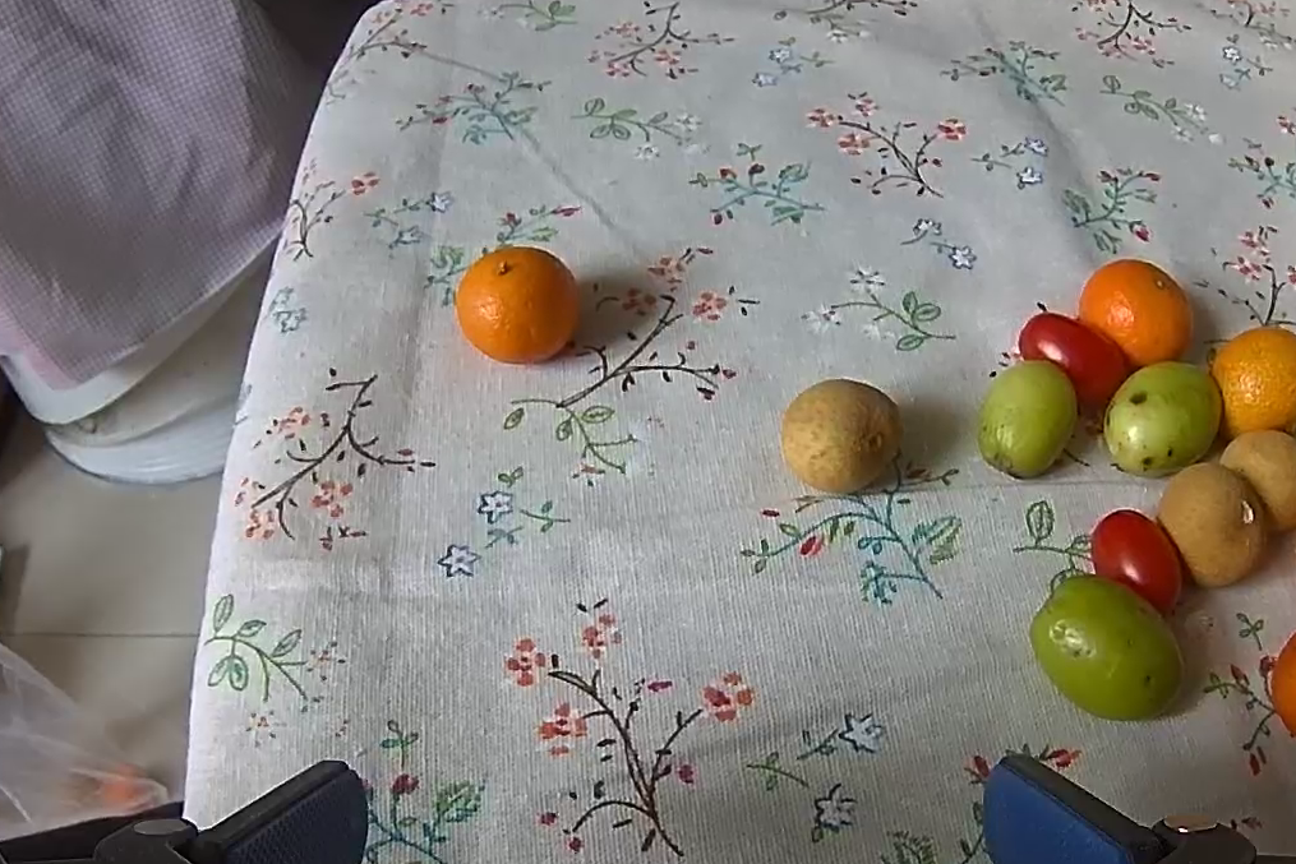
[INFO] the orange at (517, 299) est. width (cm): 3.3
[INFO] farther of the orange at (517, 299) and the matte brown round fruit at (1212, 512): orange
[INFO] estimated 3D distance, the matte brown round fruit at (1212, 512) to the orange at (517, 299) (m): 0.179
